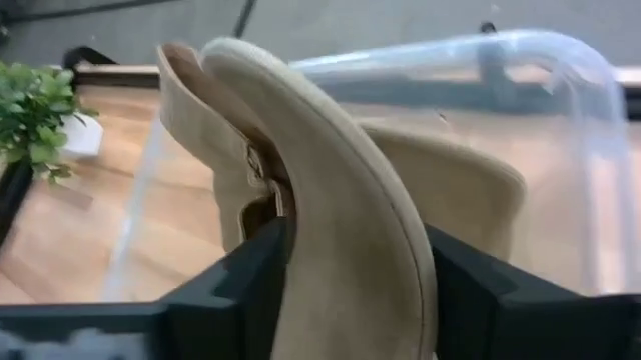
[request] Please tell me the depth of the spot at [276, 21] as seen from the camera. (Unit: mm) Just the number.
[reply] 1698
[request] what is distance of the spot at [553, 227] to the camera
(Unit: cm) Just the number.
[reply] 23.3
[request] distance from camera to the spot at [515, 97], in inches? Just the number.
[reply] 10.7
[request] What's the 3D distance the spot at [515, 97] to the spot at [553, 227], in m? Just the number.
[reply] 0.111
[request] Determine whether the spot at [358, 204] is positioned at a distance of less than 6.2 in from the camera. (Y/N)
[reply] Y.
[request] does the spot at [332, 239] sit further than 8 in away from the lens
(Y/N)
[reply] N.
